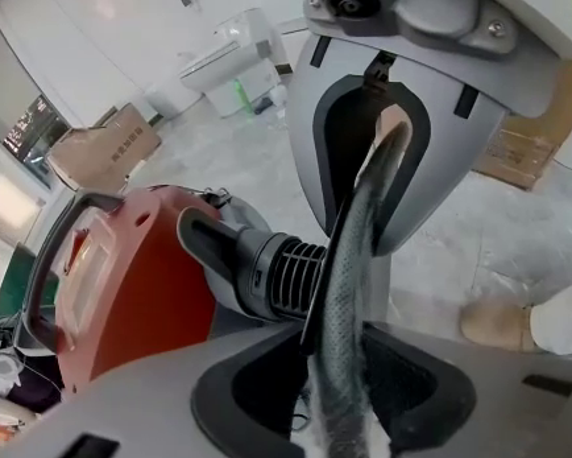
1. depth of point (355, 111)
(in centimeters) Round it.
11
2. Is a connector in the frame? Reply YES or NO.
YES
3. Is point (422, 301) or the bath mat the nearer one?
Not in the image
